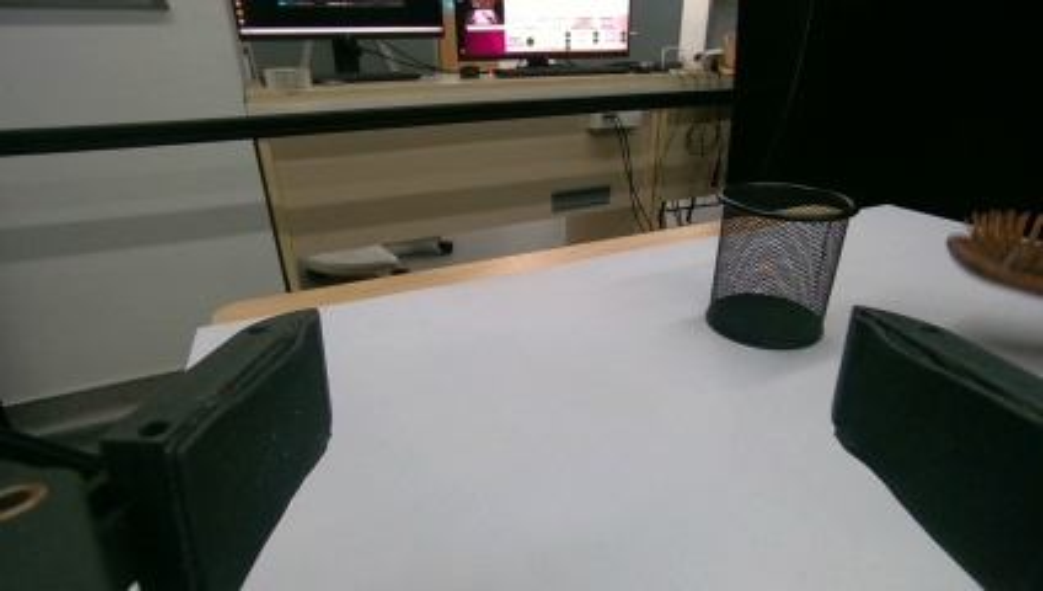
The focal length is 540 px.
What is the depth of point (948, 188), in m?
1.309
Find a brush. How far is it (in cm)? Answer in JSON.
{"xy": [997, 252], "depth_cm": 34.4}
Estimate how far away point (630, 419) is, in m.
0.307
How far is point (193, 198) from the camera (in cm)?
126.0
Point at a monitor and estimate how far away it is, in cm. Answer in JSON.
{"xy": [535, 30], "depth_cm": 176.9}
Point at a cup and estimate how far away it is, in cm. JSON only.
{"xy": [783, 220], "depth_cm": 33.5}
